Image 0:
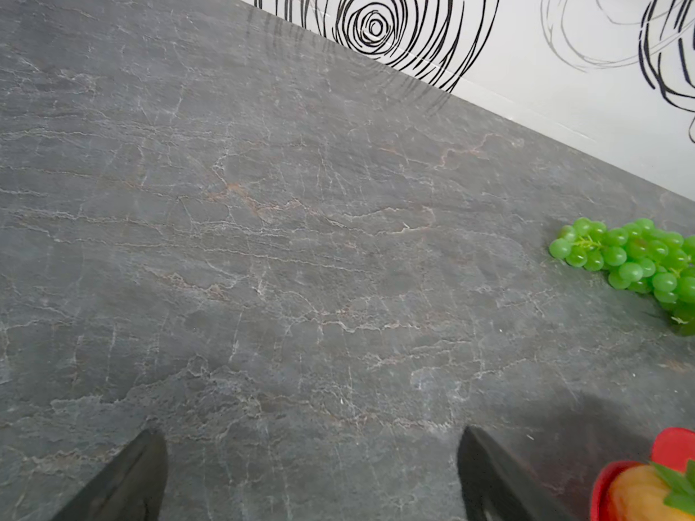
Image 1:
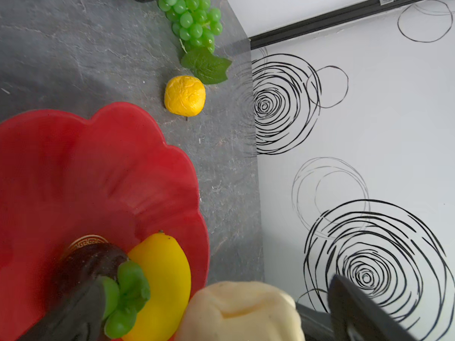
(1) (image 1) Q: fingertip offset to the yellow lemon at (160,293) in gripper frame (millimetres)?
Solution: The yellow lemon at (160,293) is 46 mm left, 111 mm down and 75 mm forward.
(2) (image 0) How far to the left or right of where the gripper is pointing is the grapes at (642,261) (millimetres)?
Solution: 331 mm right.
